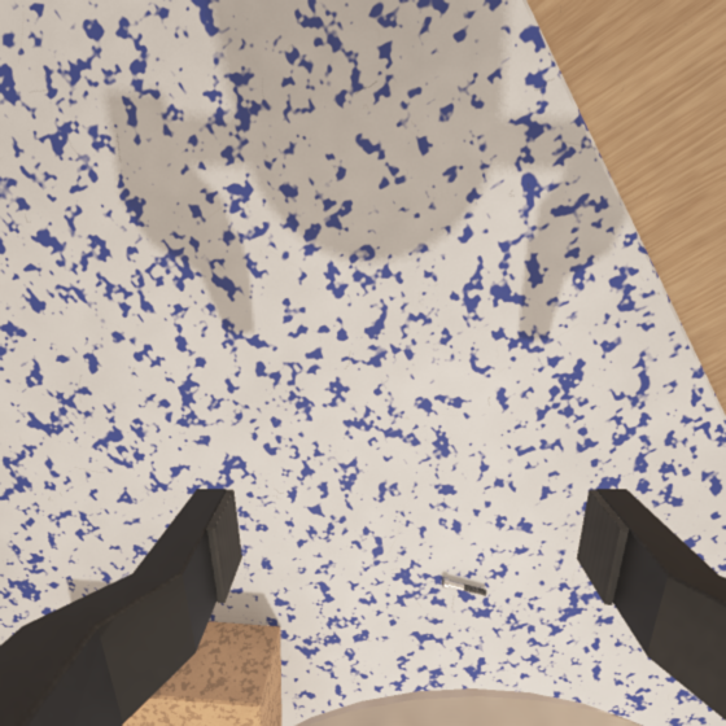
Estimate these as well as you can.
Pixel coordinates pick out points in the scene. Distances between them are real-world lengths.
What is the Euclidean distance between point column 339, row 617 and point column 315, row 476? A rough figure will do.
around 8 cm
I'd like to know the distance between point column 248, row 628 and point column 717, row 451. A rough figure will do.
around 22 cm
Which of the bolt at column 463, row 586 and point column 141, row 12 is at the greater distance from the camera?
the bolt at column 463, row 586
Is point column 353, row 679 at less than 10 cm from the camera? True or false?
false
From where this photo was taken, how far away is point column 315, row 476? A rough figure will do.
around 19 cm
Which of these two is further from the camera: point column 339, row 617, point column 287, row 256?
point column 339, row 617
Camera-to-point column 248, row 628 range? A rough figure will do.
around 21 cm
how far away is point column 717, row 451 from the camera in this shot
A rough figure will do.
around 17 cm
